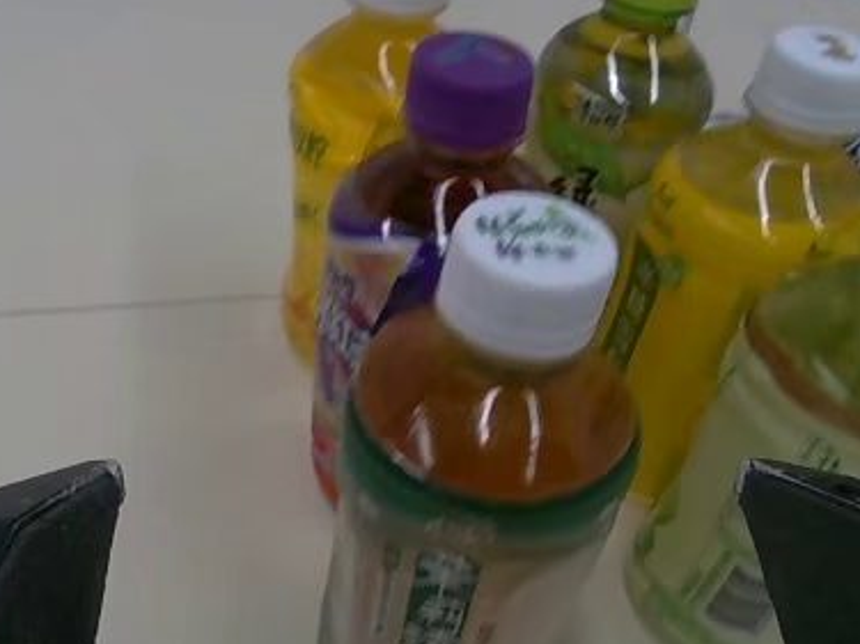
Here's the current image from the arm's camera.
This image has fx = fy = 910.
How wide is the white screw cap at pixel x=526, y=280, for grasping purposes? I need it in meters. roughly 0.03 meters
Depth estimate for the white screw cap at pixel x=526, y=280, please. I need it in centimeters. Approximately 16 centimeters.
